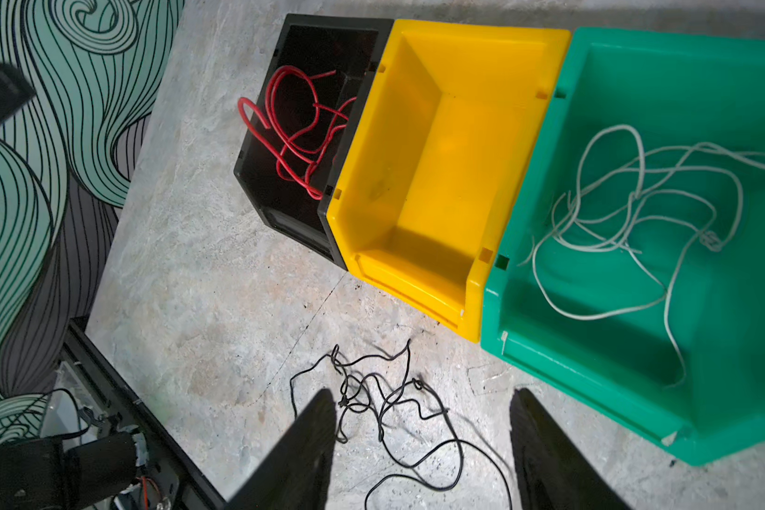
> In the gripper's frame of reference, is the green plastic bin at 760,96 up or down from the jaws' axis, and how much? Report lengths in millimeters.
up 74
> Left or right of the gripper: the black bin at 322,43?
left
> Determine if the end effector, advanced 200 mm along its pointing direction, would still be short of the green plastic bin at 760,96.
No
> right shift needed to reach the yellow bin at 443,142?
Yes
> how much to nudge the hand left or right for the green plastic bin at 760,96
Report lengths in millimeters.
right 153
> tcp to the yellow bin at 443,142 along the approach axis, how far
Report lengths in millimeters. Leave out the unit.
216
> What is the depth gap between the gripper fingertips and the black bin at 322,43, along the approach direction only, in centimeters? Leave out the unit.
25.8
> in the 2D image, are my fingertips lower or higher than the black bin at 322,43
Lower
